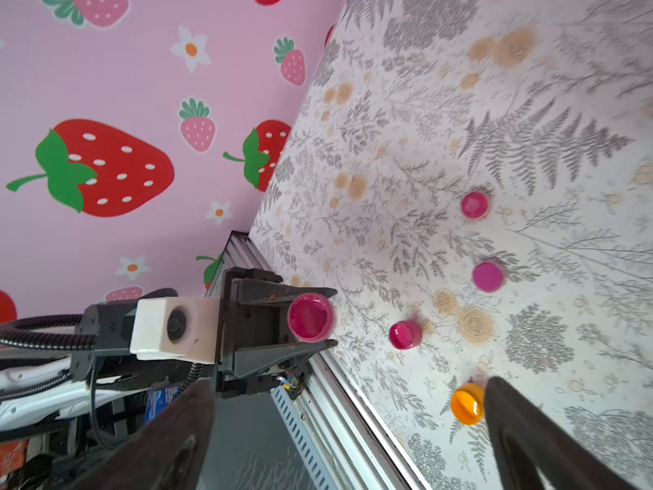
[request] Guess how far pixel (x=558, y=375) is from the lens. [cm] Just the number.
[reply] 24.9
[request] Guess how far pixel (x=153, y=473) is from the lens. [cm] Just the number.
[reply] 7.2
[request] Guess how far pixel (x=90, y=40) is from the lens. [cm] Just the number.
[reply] 43.1
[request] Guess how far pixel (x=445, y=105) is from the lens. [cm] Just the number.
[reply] 36.5
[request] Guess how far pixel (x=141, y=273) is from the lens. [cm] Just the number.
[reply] 66.1
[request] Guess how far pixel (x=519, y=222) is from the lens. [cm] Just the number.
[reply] 28.5
